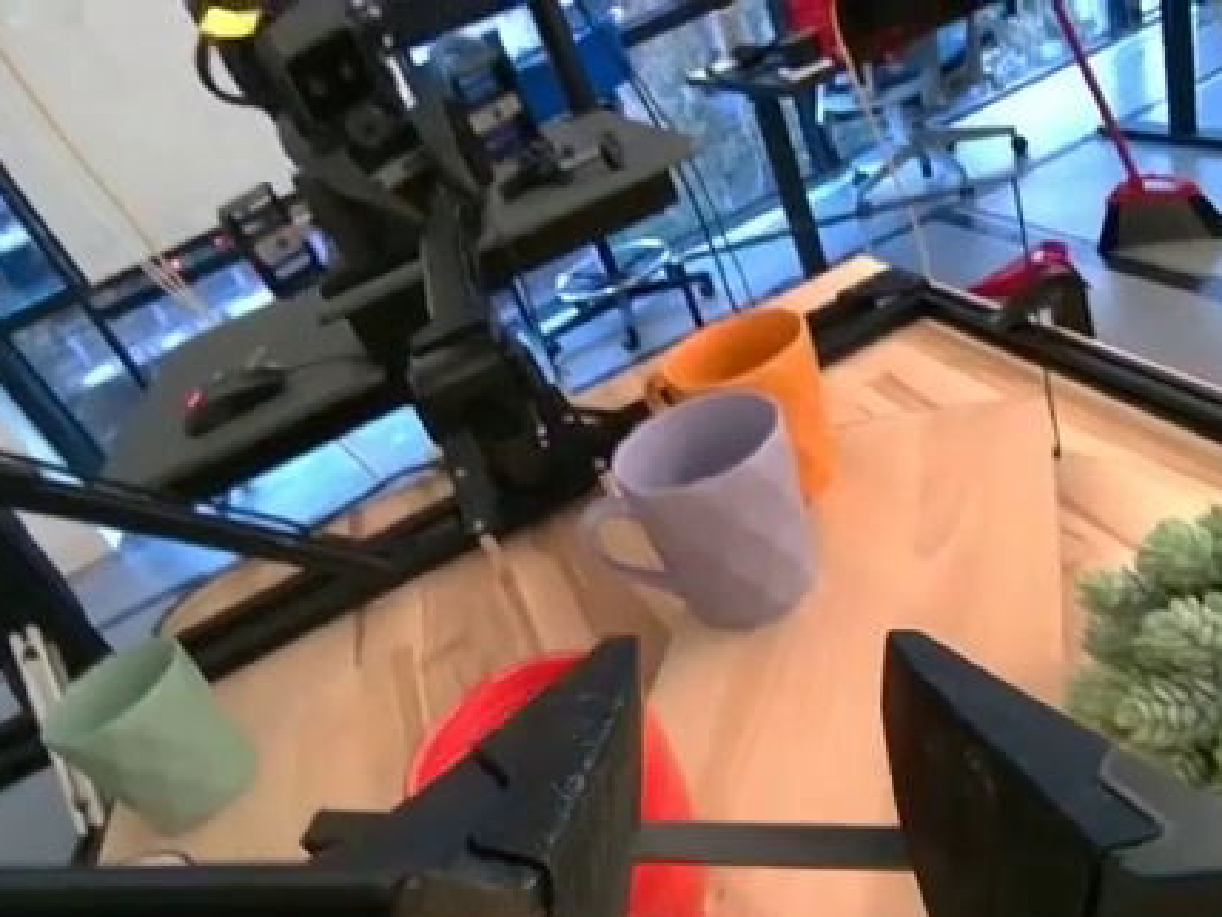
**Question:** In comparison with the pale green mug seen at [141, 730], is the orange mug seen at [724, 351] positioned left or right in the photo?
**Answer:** right

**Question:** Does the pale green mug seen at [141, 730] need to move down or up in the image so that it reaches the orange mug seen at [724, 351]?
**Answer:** up

